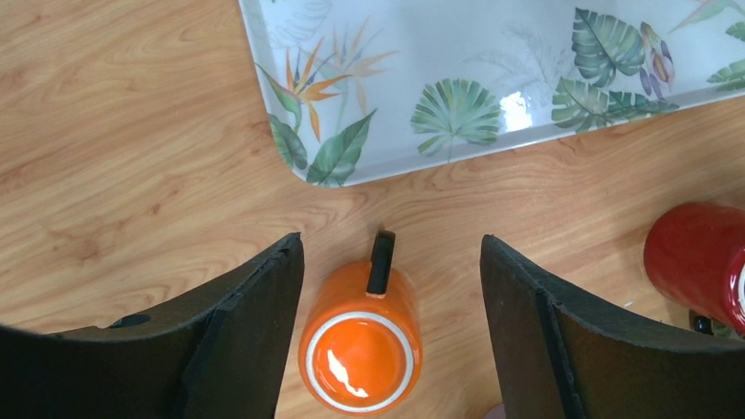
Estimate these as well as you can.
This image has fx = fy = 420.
### State whether the mug at (361, 342) appears left or right of the gripper. Use a full sentence.
To line up with the mug at (361, 342), the gripper must shift left.

### side-to-side offset of the tray at (436, 62) from fingertips
Use millimeters. Use a full sentence.
With respect to the gripper tips, the lateral displacement of the tray at (436, 62) is 34 millimeters right.

### The mug at (361, 342) — how far ahead of the fingertips along the approach axis, in millimeters? Use a full sentence.
For the fingertips to be even with the mug at (361, 342), the arm must advance 12 millimeters.

### Approach-axis distance from fingertips to the tray at (436, 62), please. Use millimeters. Use a full sentence.
The gripper's remaining advance to be level with the tray at (436, 62) is 205 millimeters.

